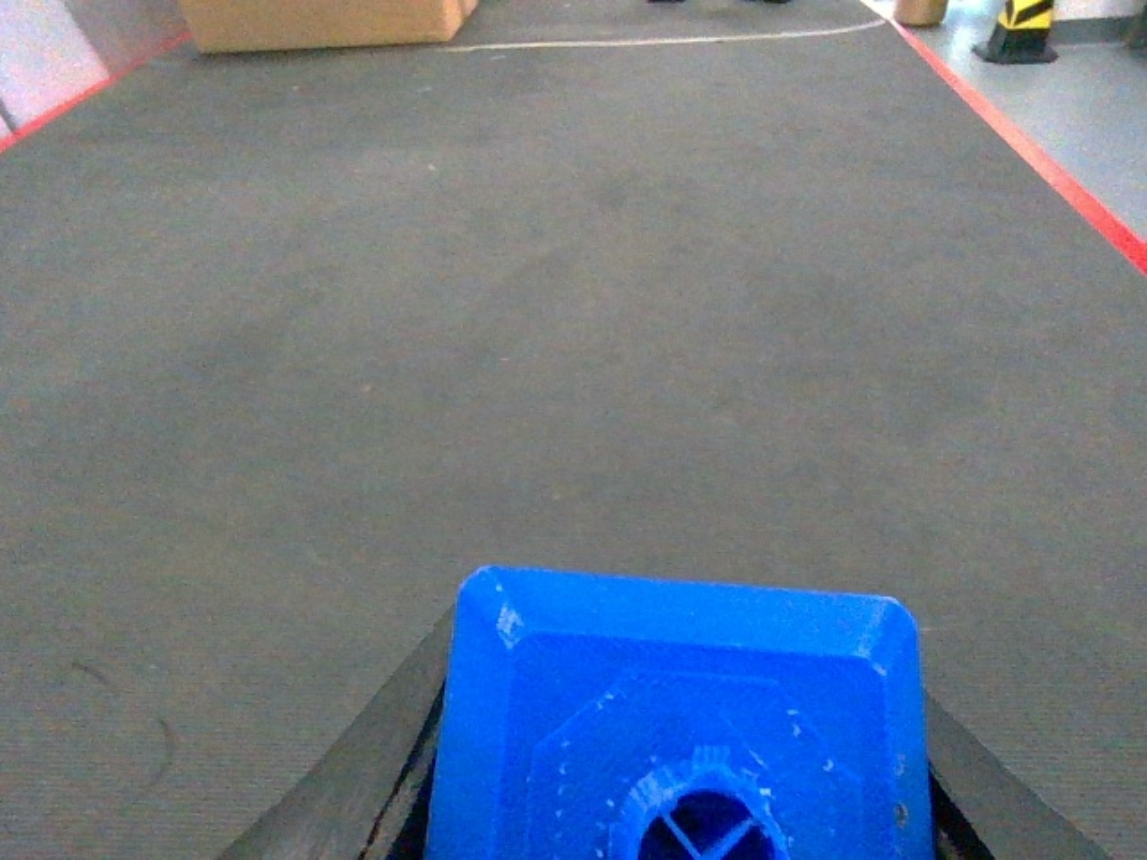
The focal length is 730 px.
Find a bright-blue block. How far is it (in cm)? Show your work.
Position in the image: (690, 688)
Opposite edges: (441, 713), (923, 713)
Size in the image = 923 − 441 = 482 px
True size ≈ 4.5 cm
Depth = focal length × true size ÷ size in the image = 730 × 4.5 ÷ 482 = 6.8 cm
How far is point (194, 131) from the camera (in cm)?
96.2
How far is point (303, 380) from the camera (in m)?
0.532
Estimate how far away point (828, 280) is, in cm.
60.0
